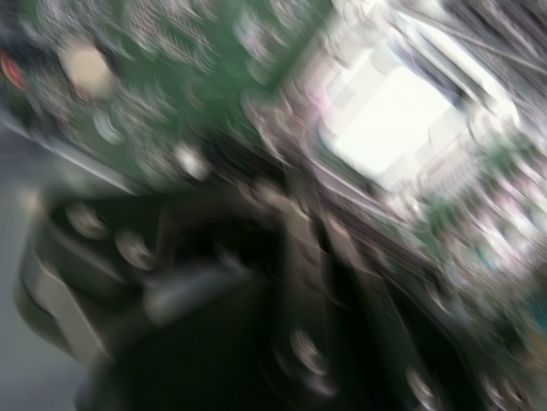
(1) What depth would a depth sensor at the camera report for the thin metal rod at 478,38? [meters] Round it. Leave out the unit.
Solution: 0.12
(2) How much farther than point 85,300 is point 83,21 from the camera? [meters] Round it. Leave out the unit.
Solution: 0.06
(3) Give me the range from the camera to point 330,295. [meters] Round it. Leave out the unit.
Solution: 0.09
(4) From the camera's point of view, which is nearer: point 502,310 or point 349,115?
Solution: point 349,115
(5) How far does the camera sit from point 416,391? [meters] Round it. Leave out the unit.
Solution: 0.06
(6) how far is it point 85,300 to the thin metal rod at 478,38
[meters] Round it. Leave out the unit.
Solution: 0.15
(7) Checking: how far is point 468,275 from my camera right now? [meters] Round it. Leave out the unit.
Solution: 0.19
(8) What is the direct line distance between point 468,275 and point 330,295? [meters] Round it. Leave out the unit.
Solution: 0.13
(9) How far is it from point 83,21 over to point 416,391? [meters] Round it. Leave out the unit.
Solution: 0.16
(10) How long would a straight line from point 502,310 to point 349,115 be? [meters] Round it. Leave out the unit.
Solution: 0.16
